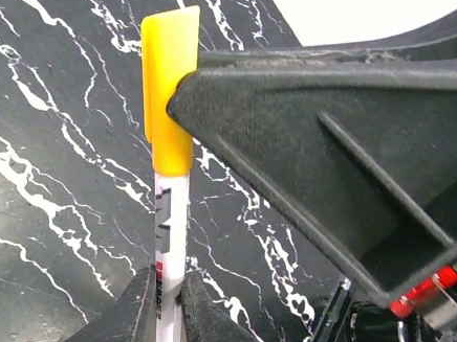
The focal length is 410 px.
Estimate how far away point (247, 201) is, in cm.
40.2
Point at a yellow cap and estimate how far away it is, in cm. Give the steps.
Pixel: (171, 33)
Edge pixels: (164, 175), (171, 12)
Size in the image = √((171 - 164)² + (175 - 12)²) = 163 px
Actual size ≈ 3.9 cm
Distance = focal length · actual size / size in the image = 410 · 3.9 / 163 = 9.8 cm
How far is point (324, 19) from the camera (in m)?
0.520
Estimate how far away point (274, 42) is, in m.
0.481
